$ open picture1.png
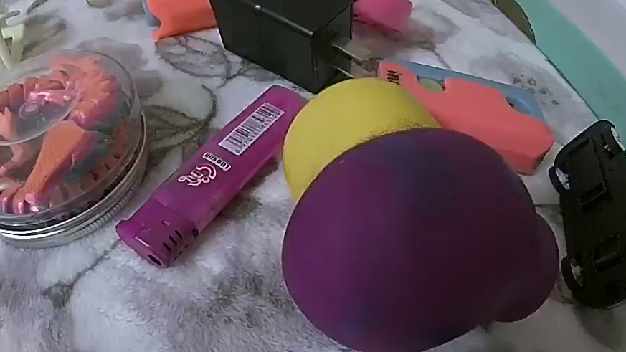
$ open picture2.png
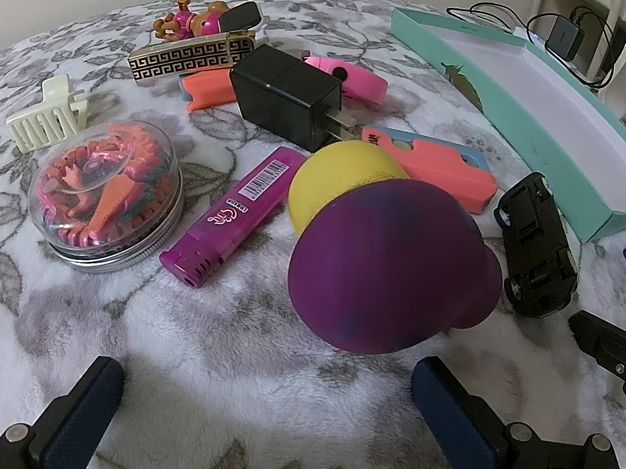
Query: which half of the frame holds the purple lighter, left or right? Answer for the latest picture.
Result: left
